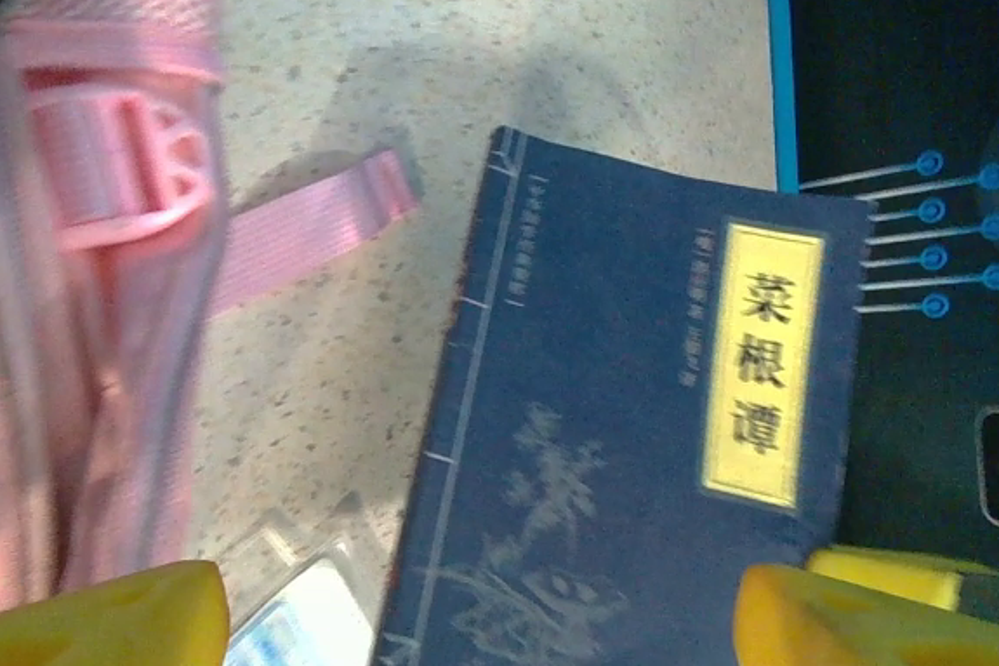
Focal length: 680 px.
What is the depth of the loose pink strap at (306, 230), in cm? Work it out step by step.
Real size ≈ 2.6 cm
Endpoints: (289, 193), (322, 264)
Size in the image = √((322 - 289)² + (264 - 193)²) = 78 px
Distance = focal length · real size / size in the image = 680 · 2.6 / 78 = 22.7 cm
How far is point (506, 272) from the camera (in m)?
0.21
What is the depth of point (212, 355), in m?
0.21
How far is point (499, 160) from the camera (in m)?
0.23
